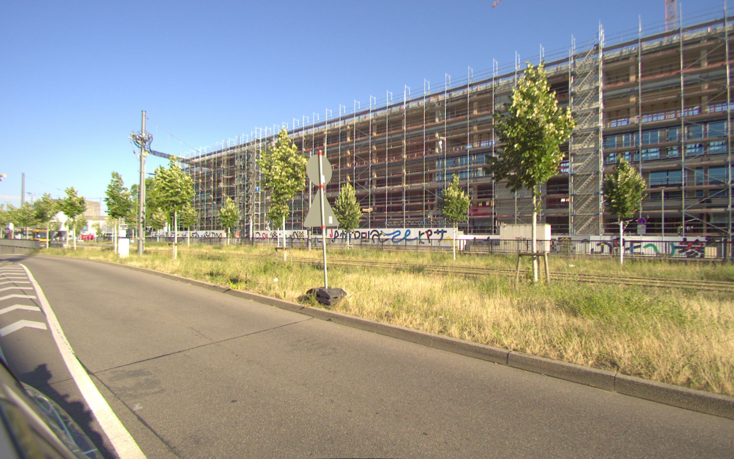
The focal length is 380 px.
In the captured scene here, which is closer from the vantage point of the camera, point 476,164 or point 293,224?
point 476,164

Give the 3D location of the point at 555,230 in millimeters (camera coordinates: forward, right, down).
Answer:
(45276, 23033, 247)

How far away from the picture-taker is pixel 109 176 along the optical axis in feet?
94.6

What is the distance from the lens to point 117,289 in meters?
10.2

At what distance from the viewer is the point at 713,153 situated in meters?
33.6

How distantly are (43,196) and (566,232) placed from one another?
182 ft

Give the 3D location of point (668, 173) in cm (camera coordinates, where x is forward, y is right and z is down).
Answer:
(3540, 2854, -499)

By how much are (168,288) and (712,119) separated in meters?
44.4

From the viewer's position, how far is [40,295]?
9.43 meters

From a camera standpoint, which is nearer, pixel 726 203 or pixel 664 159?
pixel 726 203

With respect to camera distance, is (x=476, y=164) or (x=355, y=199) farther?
(x=476, y=164)

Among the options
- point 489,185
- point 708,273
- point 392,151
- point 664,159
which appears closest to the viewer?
point 708,273

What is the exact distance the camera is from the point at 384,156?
67.0 meters

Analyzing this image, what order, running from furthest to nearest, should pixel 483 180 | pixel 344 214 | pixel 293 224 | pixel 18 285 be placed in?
pixel 293 224
pixel 483 180
pixel 344 214
pixel 18 285

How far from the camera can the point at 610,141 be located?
38350mm

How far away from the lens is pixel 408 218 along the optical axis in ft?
169

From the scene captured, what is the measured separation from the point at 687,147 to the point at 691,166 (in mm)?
1686

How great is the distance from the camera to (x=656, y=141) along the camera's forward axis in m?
34.7

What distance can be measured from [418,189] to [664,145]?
1048 inches

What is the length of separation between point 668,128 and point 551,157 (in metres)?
36.3

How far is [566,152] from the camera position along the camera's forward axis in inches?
380

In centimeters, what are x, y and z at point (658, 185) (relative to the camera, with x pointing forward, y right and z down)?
(3150, 2459, -342)

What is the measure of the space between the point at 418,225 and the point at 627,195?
3294cm
